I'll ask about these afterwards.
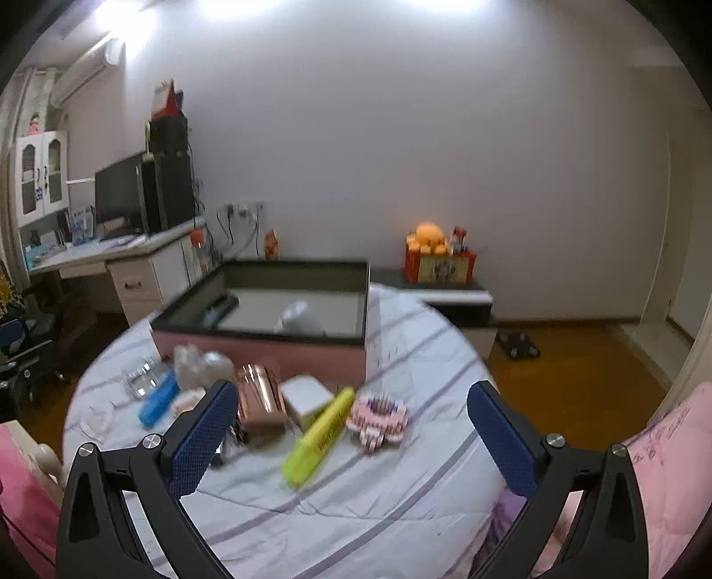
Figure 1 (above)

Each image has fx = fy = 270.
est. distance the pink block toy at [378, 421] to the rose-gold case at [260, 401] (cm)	10
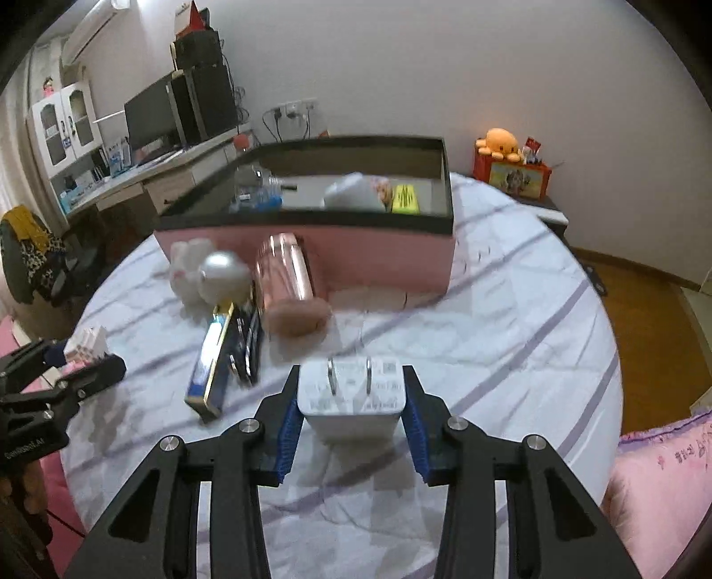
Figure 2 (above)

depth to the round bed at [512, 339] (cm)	15
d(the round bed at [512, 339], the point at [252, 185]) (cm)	28
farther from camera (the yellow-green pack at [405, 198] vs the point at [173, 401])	yellow-green pack at [405, 198]
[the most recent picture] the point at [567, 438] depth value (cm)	10
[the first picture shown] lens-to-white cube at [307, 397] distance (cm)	24
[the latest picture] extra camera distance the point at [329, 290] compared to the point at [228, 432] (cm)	12
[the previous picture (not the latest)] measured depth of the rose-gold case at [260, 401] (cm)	21
